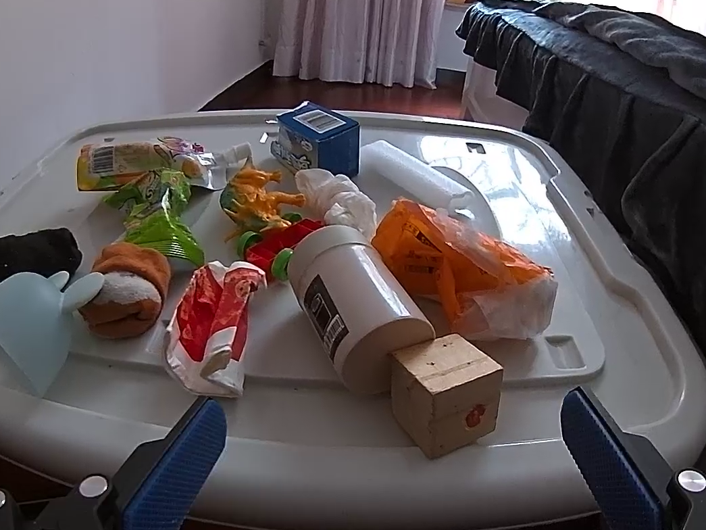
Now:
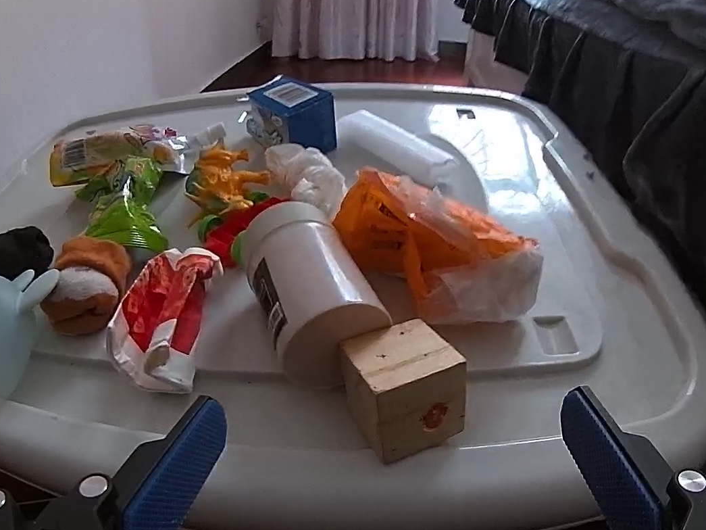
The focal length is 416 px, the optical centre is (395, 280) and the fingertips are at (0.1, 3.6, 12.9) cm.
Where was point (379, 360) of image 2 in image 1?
[430, 367]
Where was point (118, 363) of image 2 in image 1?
[170, 366]
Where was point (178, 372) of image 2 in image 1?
[231, 377]
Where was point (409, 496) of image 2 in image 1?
[446, 489]
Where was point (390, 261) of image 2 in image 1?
[424, 283]
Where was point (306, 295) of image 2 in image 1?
[363, 310]
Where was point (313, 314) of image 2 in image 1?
[372, 326]
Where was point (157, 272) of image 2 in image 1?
[201, 282]
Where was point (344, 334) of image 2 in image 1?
[395, 345]
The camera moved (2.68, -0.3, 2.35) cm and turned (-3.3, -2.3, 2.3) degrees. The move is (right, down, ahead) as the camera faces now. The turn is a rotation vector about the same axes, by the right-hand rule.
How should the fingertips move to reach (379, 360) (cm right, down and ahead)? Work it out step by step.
Same point in image 1: (430, 367)
Lens distortion: small
Corrected for the turn = (430, 367) rotated by (3.3, 2.3, -2.3) degrees = (449, 341)
Disparity in x = 449 − 379 = 70 px
Pixels from centre = 449 − 395 = 54 px
Depth = (focal length × move right − pixels from centre × move ahead) ÷ disparity = (416 × 2.68 − 54 × 2.35) ÷ 70 = (1114.88 − 126.9) ÷ 70 = 987.98 ÷ 70 = 14.1 cm
Right of the camera = (x − centre x) × depth ÷ focal length = (379 − 395) × 14.1 ÷ 416 = -0.5 cm
Down from the camera = (y − centre y) × depth ÷ focal length = (360 − 280) × 14.1 ÷ 416 = 2.7 cm
Offset = (right, down, depth) − fingertips = (-0.5, 2.7, 14.1) − (0.1, 3.6, 12.9) = (-0.6, -0.9, 1.2) cm
Would the fingertips close on that exact spot? maybe
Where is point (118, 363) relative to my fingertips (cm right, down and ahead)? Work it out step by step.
Same point in image 1: (170, 366)
Lens distortion: too large to triangulate
Estimated depth ≈ 15.1 cm
Right of the camera ≈ -12.2 cm
Down from the camera ≈ 3.6 cm
Offset = (right, down, depth) − fingertips = (-12.2, 3.6, 15.1) − (0.1, 3.6, 12.9) = (-12.3, 0.0, 2.2) cm
Would the fingertips close on that exact spot? no
